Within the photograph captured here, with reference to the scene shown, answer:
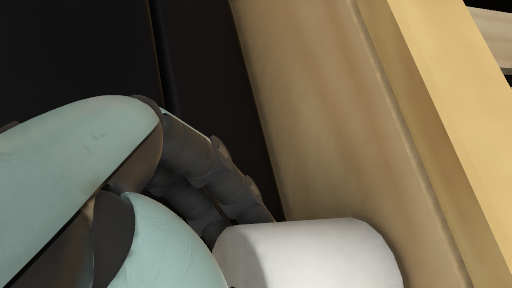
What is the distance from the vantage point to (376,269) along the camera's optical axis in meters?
0.170

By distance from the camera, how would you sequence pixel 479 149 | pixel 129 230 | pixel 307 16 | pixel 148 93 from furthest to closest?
pixel 148 93, pixel 307 16, pixel 479 149, pixel 129 230

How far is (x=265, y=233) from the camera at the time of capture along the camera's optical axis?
0.167 m

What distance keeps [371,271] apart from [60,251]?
12.6 cm

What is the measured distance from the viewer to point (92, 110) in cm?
10.8

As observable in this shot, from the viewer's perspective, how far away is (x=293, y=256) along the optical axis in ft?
0.525

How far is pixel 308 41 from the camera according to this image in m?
0.236

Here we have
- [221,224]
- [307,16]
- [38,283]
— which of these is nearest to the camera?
[38,283]

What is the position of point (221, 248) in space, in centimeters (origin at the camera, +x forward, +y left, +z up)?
(18.4, 1.4, -4.2)

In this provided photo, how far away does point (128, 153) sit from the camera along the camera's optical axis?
104 millimetres

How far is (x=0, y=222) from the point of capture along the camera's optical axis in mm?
65

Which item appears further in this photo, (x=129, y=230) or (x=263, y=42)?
(x=263, y=42)

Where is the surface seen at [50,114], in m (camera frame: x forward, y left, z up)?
(0.103, 0.046, 0.007)

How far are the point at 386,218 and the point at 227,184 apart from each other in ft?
0.217

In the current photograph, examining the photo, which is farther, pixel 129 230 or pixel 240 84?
pixel 240 84

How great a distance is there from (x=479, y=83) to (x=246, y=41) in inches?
6.61

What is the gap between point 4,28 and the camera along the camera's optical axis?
0.806 ft

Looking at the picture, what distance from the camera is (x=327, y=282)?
15.9cm

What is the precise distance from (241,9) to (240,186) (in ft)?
0.552

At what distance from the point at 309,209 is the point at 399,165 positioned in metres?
0.072

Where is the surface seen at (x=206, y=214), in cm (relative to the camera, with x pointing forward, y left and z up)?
(19.9, 2.2, -3.1)

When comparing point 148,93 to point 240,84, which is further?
point 240,84

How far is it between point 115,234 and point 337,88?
15.1cm
